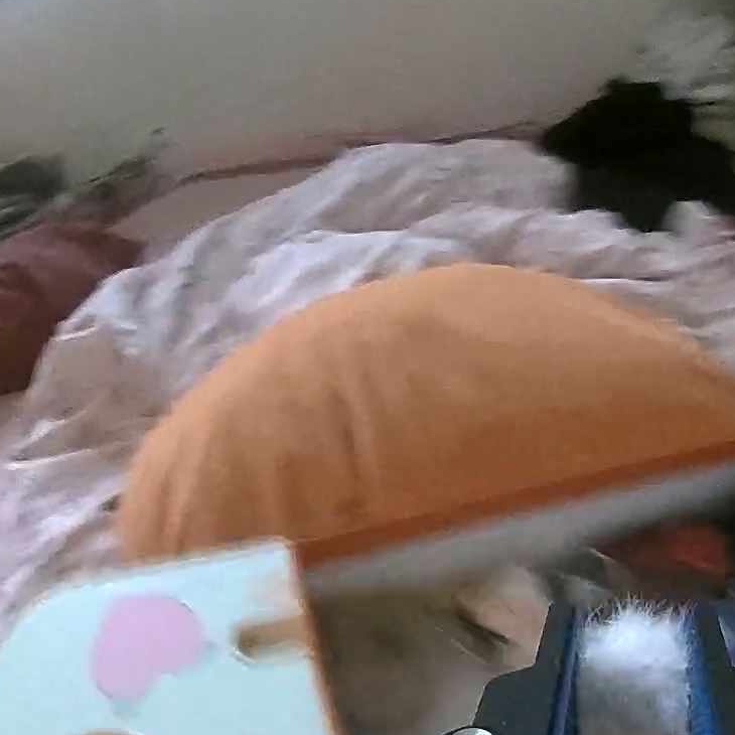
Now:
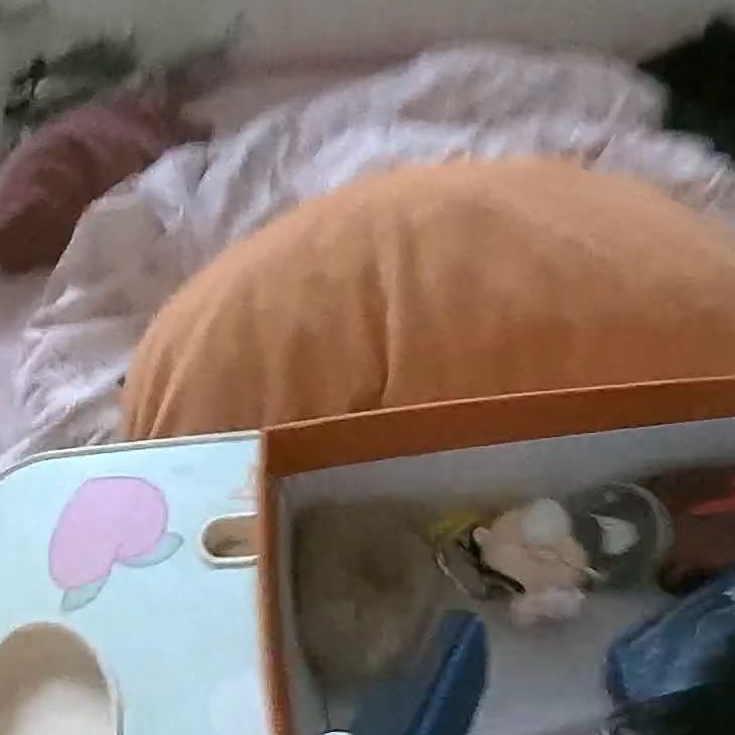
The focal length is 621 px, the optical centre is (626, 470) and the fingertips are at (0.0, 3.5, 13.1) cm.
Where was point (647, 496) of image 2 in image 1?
[600, 555]
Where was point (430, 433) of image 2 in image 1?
[415, 530]
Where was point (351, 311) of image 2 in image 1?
[325, 433]
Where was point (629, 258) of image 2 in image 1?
[561, 354]
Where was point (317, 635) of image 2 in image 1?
[351, 703]
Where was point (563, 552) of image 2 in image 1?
[538, 607]
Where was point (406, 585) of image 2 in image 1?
[417, 653]
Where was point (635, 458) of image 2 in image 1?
[587, 526]
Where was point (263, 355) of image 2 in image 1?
[254, 479]
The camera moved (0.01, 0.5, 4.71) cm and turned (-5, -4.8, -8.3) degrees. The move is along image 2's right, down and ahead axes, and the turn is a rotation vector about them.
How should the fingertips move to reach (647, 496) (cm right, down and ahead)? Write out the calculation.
Same point in image 1: (600, 555)
Lens distortion: small
Corrected for the turn = (600, 555) rotated by (5, 4.8, 8.3) degrees = (644, 500)
Disparity in y = 500 − 496 = 4 px, too small to triangulate
Estimated depth ≈ 21.2 cm
Right of the camera = (x − centre x) × depth ÷ focal length = (647 − 626) × 21.2 ÷ 621 = 0.7 cm
Down from the camera = (y − centre y) × depth ÷ focal length = (496 − 470) × 21.2 ÷ 621 = 0.9 cm
From the fingertips = (right, down, depth) − fingertips = (0.7, 0.9, 21.2) − (0.0, 3.5, 13.1) = (0.7, -2.6, 8.1) cm
If I closed now, would that point be between the fingertips? no
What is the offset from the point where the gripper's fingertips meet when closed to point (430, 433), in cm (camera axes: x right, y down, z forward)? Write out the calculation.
Same point in image 1: (415, 530)
Lens distortion: too large to triangulate
Estimated depth ≈ 17.0 cm
Right of the camera ≈ -5.6 cm
Down from the camera ≈ -1.1 cm
From the fingertips = (right, down, depth) − fingertips = (-5.6, -1.1, 17.0) − (0.0, 3.5, 13.1) = (-5.6, -4.6, 3.9) cm
If I closed now, would that point be between the fingertips? no
